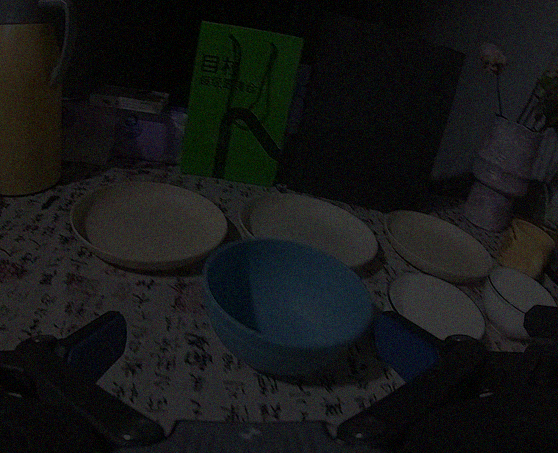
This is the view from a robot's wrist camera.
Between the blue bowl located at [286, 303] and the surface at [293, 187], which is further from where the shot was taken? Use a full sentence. In terms of distance to the camera, between the surface at [293, 187] and the blue bowl located at [286, 303] the larger belongs to the surface at [293, 187].
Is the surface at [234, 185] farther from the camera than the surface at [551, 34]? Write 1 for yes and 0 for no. 0
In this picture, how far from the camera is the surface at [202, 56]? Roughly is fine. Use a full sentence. The surface at [202, 56] is at a depth of 608 mm.
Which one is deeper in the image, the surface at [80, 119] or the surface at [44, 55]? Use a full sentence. Of the surface at [44, 55] and the surface at [80, 119], the one sitting further away is the surface at [80, 119].
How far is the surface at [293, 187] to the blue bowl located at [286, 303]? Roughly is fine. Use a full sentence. The distance of the surface at [293, 187] from the blue bowl located at [286, 303] is about 359 mm.
